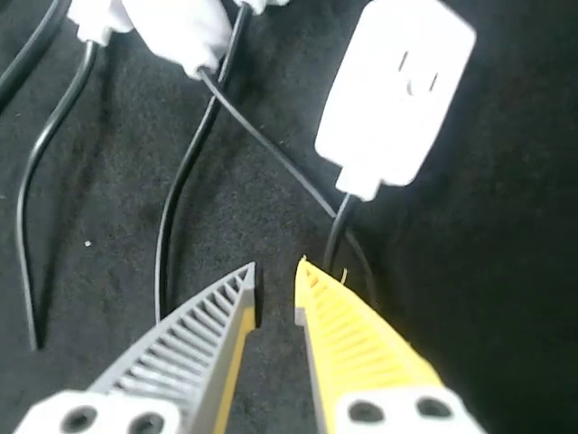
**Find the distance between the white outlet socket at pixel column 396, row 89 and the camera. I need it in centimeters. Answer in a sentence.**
The white outlet socket at pixel column 396, row 89 sits 11.9 centimeters from the camera.

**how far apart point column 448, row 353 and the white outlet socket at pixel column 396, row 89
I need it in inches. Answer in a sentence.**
The real-world distance between point column 448, row 353 and the white outlet socket at pixel column 396, row 89 is approximately 3.2 inches.

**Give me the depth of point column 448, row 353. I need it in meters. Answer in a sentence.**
Point column 448, row 353 lies at roughly 0.129 meters from the camera.

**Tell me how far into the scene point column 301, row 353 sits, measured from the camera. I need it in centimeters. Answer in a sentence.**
Measured from the camera, point column 301, row 353 is 14.2 centimeters away.

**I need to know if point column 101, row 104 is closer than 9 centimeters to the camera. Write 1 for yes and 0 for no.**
0

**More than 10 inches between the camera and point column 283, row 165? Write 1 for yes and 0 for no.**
0

